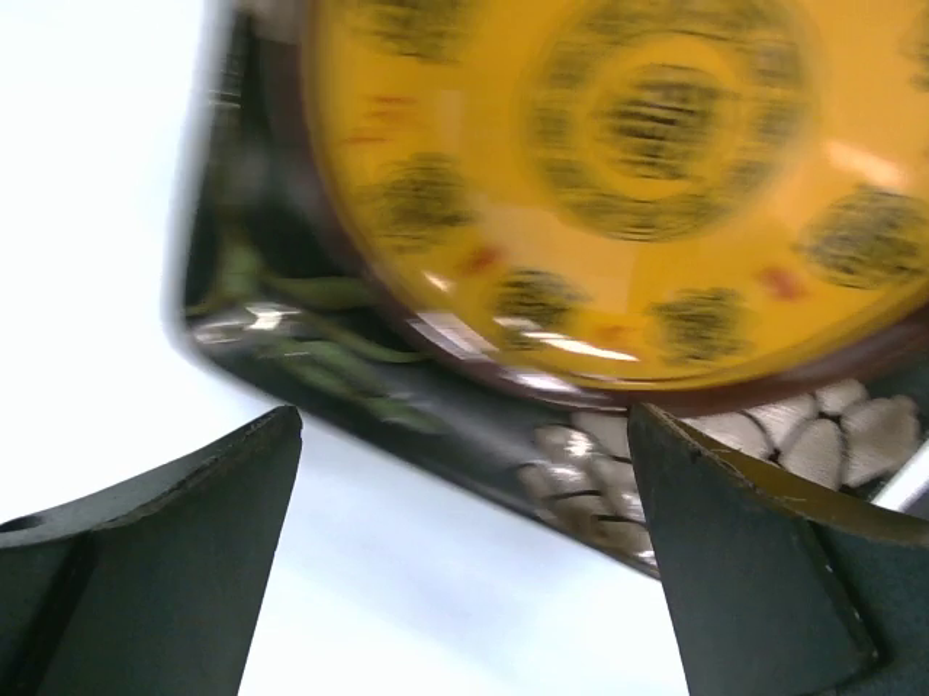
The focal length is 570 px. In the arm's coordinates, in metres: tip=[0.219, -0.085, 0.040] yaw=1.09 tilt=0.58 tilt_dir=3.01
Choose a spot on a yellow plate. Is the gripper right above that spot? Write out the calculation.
Yellow plate: pixel (653, 195)
Spot straight below the gripper: (475, 394)
Error right in the image ≈ 0.044 m
Error up in the image ≈ 0.056 m
Image right, in the arm's axes = (cos(yaw), sin(yaw)) = (cos(1.09), sin(1.09)) = (0.462, 0.887)
Image up, in the arm's axes = (-sin(yaw), cos(yaw)) = (-0.887, 0.462)
Move = error right × image right + error up × image up = 0.044 × (0.462, 0.887) + 0.056 × (-0.887, 0.462) = (-0.029, 0.065) m
Target = tip + move = (0.219, -0.085) + (-0.029, 0.065) = (0.190, -0.020) m
Length of the move = √((-0.029)² + 0.065²) = 0.071 m
Lined up (within 0.02 m)? 0.071 ≥ 0.02, so no
